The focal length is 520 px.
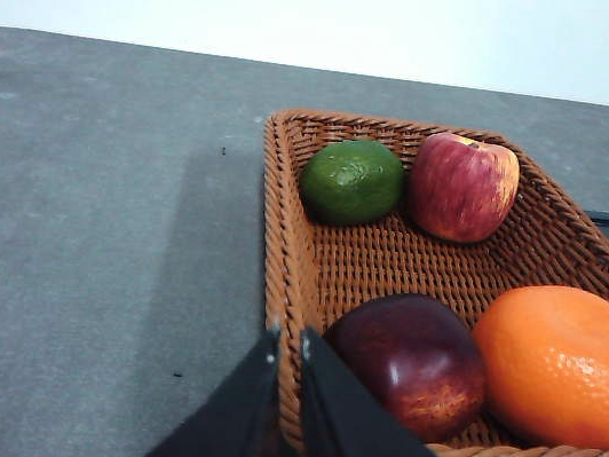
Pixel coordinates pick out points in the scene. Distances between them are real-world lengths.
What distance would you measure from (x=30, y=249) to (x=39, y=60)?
1.190ft

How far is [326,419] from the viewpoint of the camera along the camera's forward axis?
8.6 centimetres

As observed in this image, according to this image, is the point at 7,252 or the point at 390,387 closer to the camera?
the point at 390,387

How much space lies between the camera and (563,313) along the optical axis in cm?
22.8

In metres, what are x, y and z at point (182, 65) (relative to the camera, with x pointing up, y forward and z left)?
(0.203, 0.645, 0.152)

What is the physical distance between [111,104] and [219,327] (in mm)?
322

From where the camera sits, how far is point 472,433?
239 mm

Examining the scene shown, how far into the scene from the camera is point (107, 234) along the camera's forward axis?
0.339 metres

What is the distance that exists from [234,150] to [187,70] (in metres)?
0.221

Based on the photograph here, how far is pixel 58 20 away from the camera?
0.663m

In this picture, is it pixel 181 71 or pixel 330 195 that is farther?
pixel 181 71

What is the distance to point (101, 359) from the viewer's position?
25.7 centimetres

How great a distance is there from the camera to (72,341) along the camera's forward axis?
0.263 m

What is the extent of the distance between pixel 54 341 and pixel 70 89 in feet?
1.148

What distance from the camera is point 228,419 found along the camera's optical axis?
86mm

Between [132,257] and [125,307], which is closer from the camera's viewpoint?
[125,307]

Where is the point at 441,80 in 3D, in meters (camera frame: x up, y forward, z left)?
(0.211, 0.743, -0.195)

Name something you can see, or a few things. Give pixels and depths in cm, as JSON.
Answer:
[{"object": "orange", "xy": [566, 368], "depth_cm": 20.8}, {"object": "dark red fruit", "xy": [412, 361], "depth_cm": 19.5}, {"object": "red apple", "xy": [464, 186], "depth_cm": 33.3}]
